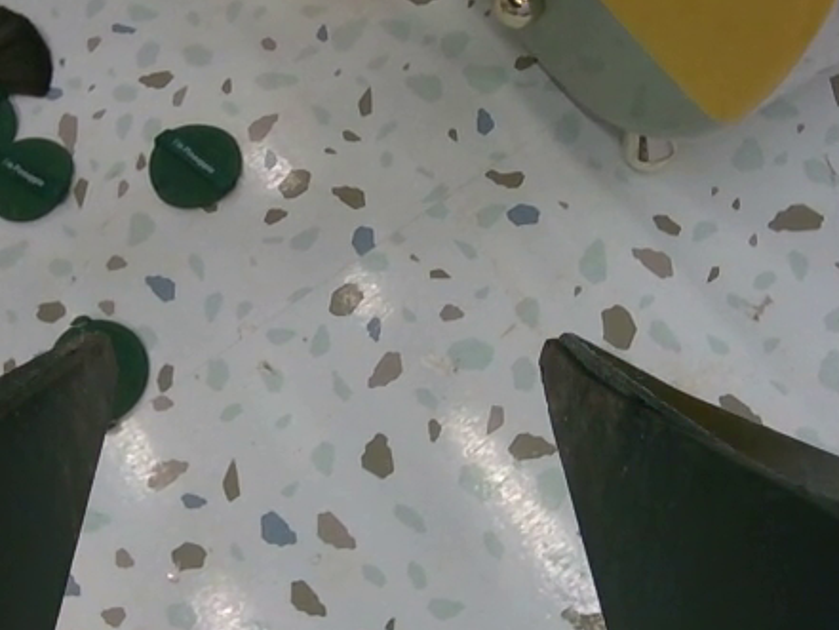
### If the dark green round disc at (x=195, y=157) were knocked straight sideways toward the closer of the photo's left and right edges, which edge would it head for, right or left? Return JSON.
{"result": "left"}

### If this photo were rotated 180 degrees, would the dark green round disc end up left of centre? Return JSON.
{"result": "no"}

